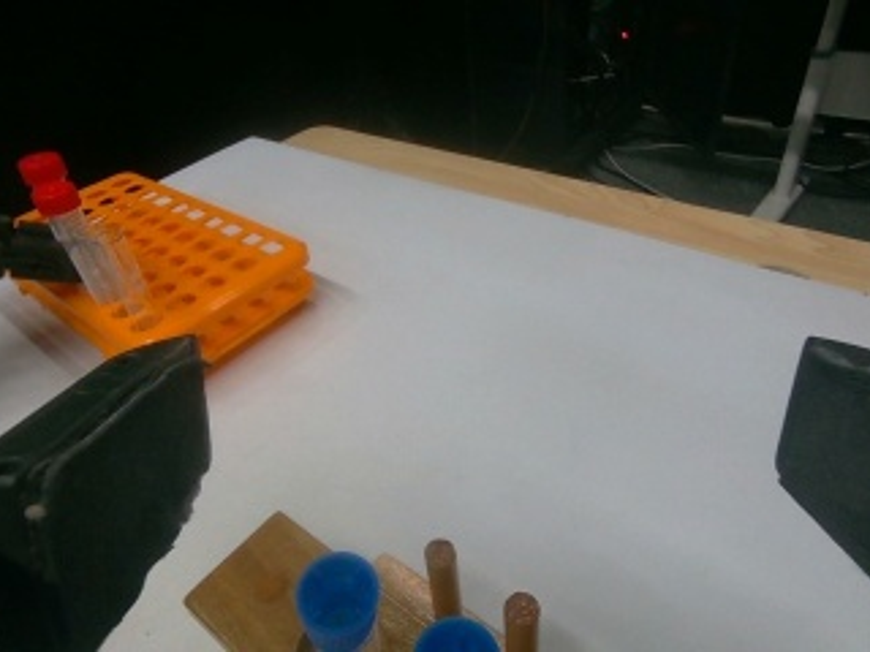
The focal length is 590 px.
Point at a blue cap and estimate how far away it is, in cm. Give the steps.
Position in the image: (338, 588)
Endpoints: (297, 601), (376, 601)
Size in the image = 376 − 297 = 79 px
Actual size ≈ 1.5 cm
Depth = focal length × actual size / size in the image = 590 × 1.5 / 79 = 11.2 cm
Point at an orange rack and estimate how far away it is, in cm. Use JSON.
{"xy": [221, 264], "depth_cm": 36.9}
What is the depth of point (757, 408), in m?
0.296
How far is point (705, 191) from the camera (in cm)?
171.6
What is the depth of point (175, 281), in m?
0.361
